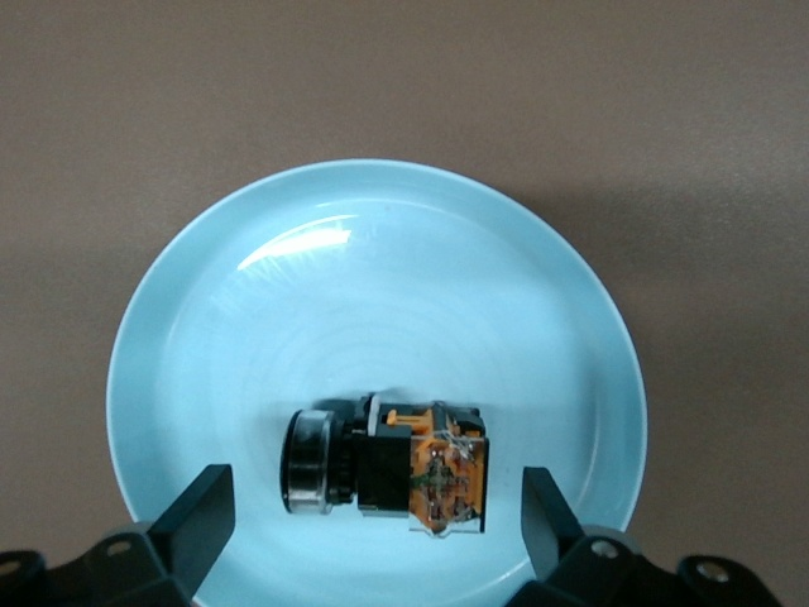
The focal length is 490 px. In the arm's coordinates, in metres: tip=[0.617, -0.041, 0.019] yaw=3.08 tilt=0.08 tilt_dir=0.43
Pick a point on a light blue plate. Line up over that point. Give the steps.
Light blue plate: at (379, 278)
Spot straight below the gripper: (377, 494)
Offset right in the picture ~ 0.001 m
Offset up in the picture ~ 0.071 m
Picture right, in the arm's axes = (cos(yaw), sin(yaw)) = (cos(3.08), sin(3.08)) = (-0.998, 0.062)
Picture up, in the arm's axes = (-sin(yaw), cos(yaw)) = (-0.062, -0.998)
Move = offset right * picture right + offset up * picture up = 0.001 * (-0.998, 0.062) + 0.071 * (-0.062, -0.998) = (-0.005, -0.071) m
Goal = tip + move = (0.617, -0.041) + (-0.005, -0.071) = (0.612, -0.112) m
Distance to move = sqrt((-0.005)**2 + (-0.071)**2) = 0.071 m
Lined up to begin with (within 0.02 m)? 0.071 >= 0.02, so no
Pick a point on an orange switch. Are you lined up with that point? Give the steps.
Orange switch: at (412, 463)
Spot straight below the gripper: (377, 494)
Offset right in the picture ~ 0.012 m
Offset up in the picture ~ 0.015 m
Picture right, in the arm's axes = (cos(yaw), sin(yaw)) = (cos(3.08), sin(3.08)) = (-0.998, 0.062)
Picture up, in the arm's axes = (-sin(yaw), cos(yaw)) = (-0.062, -0.998)
Move = offset right * picture right + offset up * picture up = 0.012 * (-0.998, 0.062) + 0.015 * (-0.062, -0.998) = (-0.013, -0.014) m
Goal = tip + move = (0.617, -0.041) + (-0.013, -0.014) = (0.604, -0.055) m
Distance to move = sqrt((-0.013)**2 + (-0.014)**2) = 0.019 m
Lined up (within 0.02 m)? 0.019 < 0.02, so yes
